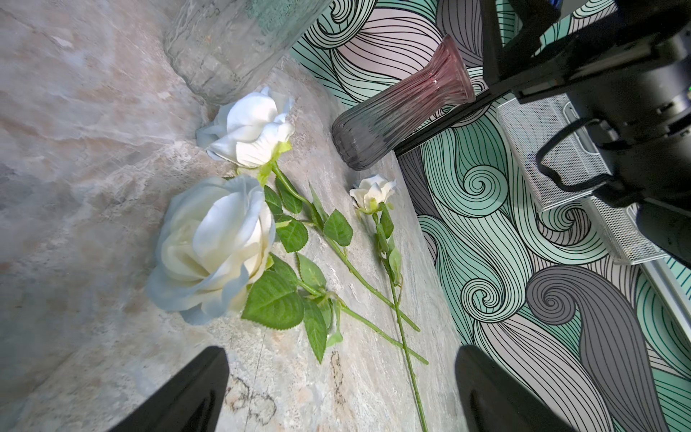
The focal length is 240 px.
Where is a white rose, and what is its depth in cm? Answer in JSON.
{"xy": [219, 227], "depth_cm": 13.0}
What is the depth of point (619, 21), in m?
0.138
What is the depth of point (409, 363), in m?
0.350
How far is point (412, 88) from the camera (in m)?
0.373
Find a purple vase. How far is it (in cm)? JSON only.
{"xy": [375, 125], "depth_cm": 40.3}
